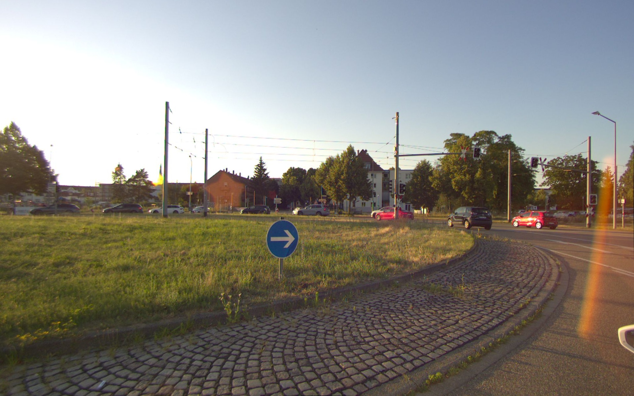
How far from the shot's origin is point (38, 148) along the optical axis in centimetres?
5727

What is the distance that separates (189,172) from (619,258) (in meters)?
61.8

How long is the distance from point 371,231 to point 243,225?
5.39 m

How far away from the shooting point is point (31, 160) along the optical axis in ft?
181

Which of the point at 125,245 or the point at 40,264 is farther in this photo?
the point at 125,245

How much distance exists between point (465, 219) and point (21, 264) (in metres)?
23.5

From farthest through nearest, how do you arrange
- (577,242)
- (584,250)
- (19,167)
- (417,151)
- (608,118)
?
(19,167) > (608,118) > (417,151) > (577,242) > (584,250)

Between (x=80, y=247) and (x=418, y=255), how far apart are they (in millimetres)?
7956

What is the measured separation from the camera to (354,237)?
11450 millimetres

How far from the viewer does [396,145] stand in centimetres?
2628

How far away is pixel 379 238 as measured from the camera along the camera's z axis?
10937mm

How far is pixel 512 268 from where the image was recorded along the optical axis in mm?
7156

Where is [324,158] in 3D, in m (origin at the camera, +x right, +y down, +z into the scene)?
(0.98, -8.71, 70.11)

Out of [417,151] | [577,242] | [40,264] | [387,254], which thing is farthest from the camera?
[417,151]

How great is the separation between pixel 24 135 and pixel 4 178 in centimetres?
785

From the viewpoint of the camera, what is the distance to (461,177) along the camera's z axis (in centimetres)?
4342

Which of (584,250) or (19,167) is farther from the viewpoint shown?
(19,167)

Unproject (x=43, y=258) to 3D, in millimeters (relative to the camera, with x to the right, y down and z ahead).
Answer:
(-5235, 1067, 6161)

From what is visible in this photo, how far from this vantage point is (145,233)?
10.1 m

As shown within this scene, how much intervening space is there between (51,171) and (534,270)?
3002 inches

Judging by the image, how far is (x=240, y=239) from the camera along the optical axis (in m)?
9.22

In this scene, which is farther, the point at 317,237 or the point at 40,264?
the point at 317,237

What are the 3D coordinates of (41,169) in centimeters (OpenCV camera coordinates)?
(-4957, -533, 5794)
